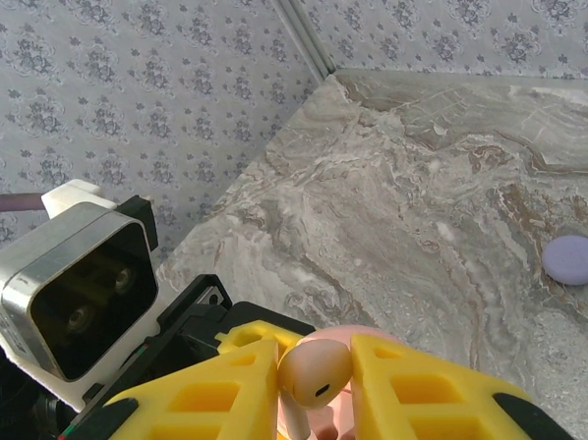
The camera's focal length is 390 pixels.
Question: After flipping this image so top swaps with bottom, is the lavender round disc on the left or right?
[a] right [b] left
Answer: [a] right

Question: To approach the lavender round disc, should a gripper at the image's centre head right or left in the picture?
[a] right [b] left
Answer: [a] right

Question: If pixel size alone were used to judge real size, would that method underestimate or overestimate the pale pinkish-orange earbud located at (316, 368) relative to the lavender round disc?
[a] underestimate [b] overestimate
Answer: [b] overestimate

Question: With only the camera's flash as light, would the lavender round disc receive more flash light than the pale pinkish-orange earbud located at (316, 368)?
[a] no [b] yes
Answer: [a] no

